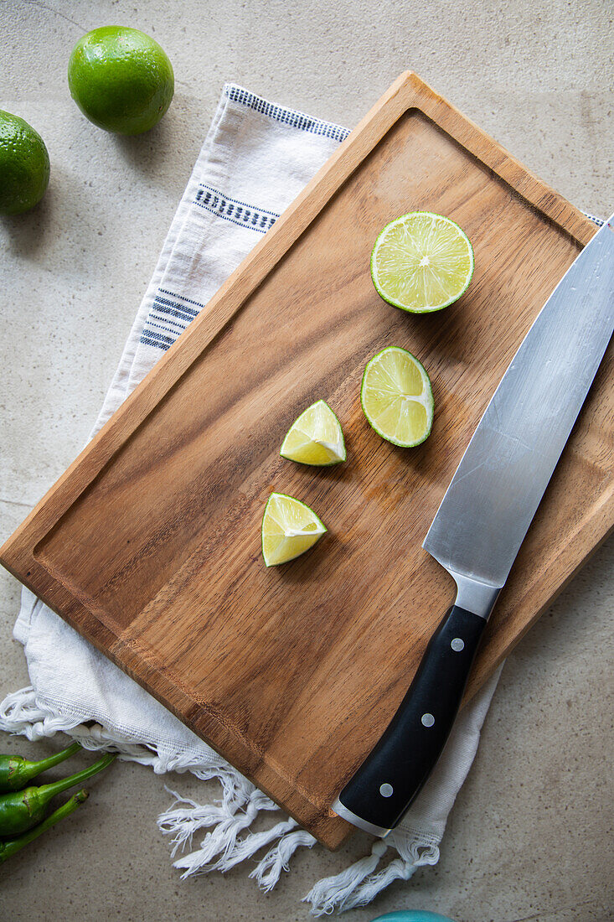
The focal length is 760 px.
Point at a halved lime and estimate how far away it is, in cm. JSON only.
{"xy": [421, 261], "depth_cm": 36.1}
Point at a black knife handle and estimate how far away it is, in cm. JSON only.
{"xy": [415, 727], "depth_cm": 35.6}
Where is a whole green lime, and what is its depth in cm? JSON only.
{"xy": [121, 80], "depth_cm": 38.1}
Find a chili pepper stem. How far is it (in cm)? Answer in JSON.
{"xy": [75, 777], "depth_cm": 41.4}
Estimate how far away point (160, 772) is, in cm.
41.1
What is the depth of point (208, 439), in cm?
38.2
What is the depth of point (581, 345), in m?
0.370
